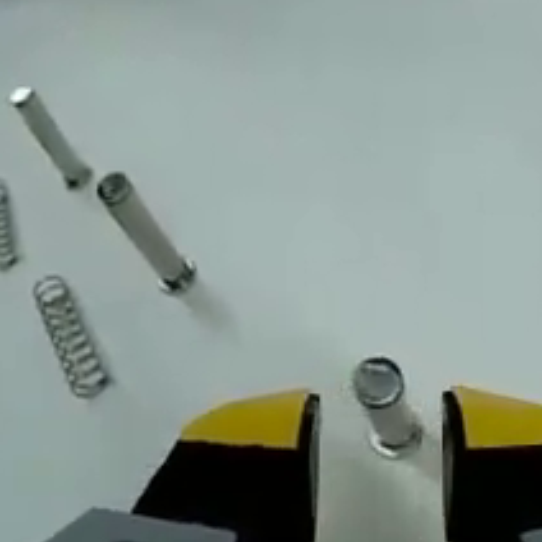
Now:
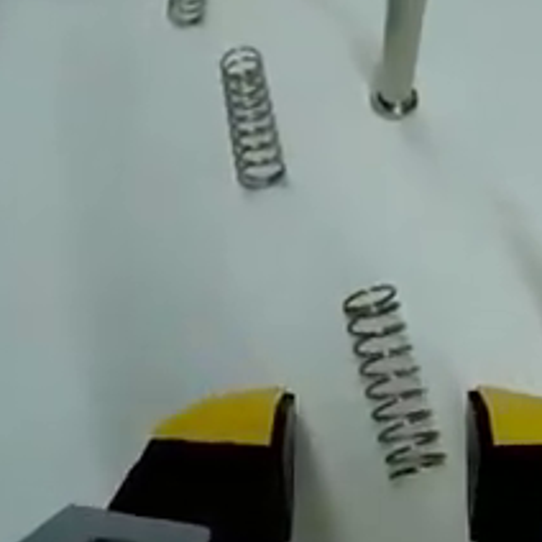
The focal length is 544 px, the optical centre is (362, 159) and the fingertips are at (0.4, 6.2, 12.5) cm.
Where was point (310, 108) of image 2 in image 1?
[117, 308]
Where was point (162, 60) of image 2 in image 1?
out of view
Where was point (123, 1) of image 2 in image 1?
out of view
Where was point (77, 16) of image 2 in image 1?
out of view
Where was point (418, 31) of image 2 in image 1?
[152, 224]
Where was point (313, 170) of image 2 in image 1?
[130, 364]
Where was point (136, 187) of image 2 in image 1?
[9, 421]
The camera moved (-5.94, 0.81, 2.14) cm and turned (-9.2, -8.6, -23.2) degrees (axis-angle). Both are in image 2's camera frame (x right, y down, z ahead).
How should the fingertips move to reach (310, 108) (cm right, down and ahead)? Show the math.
In image 1: (117, 308)
Lens distortion: too large to triangulate
Depth ≈ 19.0 cm
Right of the camera = (x − centre x) × depth ÷ focal length = (310 − 362) × 19.0 ÷ 544 = -1.8 cm
Down from the camera = (y − centre y) × depth ÷ focal length = (108 − 159) × 19.0 ÷ 544 = -1.8 cm
Offset = (right, down, depth) − fingertips = (-1.8, -1.8, 19.0) − (0.4, 6.2, 12.5) = (-2.2, -8.0, 6.5) cm
Between the fingers? no
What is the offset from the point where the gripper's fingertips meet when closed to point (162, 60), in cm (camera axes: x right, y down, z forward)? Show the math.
In image 1: out of view, so can't triangulate
Depth ≈ 20.2 cm
Right of the camera ≈ -7.9 cm
Down from the camera ≈ -3.9 cm
Offset = (right, down, depth) − fingertips = (-7.9, -3.9, 20.2) − (0.4, 6.2, 12.5) = (-8.3, -10.1, 7.7) cm
Between the fingers? no
